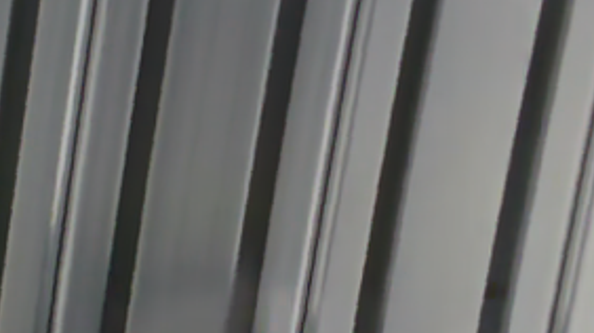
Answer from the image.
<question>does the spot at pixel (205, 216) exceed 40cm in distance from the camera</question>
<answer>no</answer>
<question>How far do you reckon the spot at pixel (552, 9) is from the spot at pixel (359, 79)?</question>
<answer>about 6.5cm</answer>
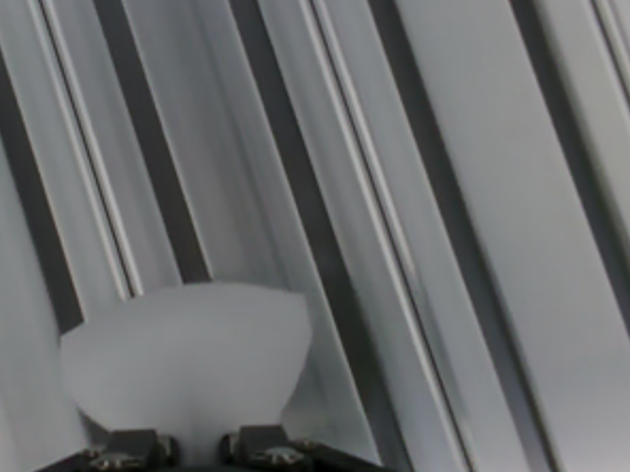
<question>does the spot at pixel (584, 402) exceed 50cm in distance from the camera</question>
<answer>no</answer>
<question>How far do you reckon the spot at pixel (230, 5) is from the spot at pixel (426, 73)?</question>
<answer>about 6.3cm</answer>
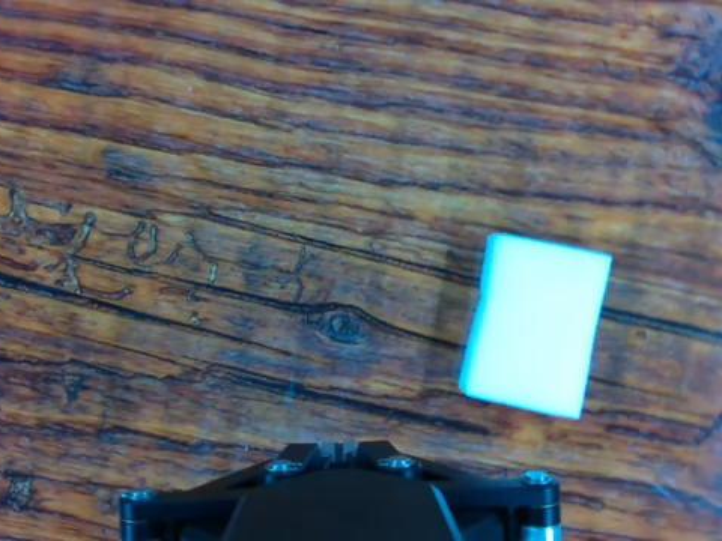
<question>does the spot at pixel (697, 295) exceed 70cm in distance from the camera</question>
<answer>no</answer>
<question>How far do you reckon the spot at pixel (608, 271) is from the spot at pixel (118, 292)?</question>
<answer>about 30.8cm</answer>
